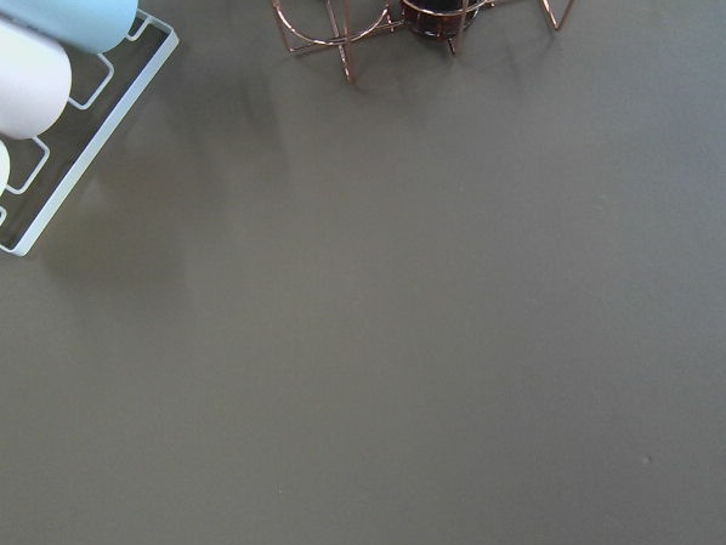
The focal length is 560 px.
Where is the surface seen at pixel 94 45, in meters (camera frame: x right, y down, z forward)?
(-0.188, -0.159, 0.396)

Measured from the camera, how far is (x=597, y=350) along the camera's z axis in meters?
0.41

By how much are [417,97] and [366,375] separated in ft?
0.74

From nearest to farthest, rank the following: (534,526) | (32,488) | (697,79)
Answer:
1. (534,526)
2. (32,488)
3. (697,79)

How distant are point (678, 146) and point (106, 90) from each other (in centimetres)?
46.1

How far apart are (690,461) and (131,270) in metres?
0.43

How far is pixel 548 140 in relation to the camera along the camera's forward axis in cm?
44.3

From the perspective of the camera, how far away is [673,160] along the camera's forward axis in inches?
17.03

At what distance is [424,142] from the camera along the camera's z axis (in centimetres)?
44.9

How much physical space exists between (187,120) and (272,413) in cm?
24.7

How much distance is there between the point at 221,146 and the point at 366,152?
0.12m

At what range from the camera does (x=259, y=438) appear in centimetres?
40.9

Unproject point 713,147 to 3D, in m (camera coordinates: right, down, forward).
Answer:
(0.266, -0.095, 0.431)

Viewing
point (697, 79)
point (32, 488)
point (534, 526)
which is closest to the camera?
point (534, 526)

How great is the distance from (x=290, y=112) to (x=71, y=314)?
9.29 inches

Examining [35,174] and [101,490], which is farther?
[35,174]

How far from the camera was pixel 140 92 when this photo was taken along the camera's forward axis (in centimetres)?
47.3

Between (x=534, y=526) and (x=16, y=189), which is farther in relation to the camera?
(x=16, y=189)

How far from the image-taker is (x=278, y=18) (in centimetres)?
47.9

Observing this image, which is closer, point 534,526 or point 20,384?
point 534,526

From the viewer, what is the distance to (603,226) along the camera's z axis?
1.397ft

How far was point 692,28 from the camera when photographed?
1.484 ft

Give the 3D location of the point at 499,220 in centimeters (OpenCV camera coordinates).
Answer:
(10.4, -4.0, 43.2)
